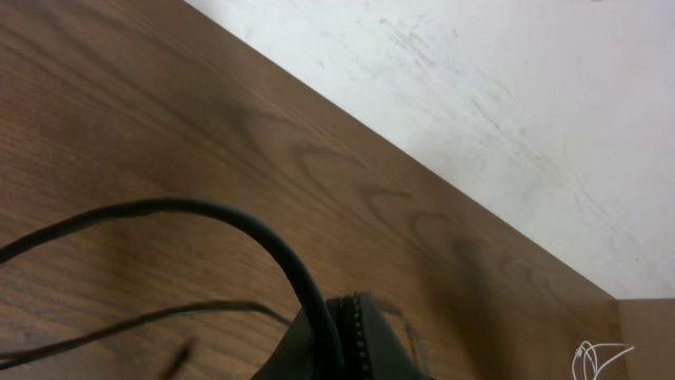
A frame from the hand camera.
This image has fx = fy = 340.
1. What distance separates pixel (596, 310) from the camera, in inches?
The camera is 32.5 in from pixel (596, 310).
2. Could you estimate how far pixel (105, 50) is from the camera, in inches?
Its depth is about 12.6 in.
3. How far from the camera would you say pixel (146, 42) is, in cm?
It's roughly 34.5 cm from the lens.
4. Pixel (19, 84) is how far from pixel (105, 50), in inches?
About 3.0 in.
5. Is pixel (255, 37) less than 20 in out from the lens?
yes
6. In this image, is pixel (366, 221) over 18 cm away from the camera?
yes
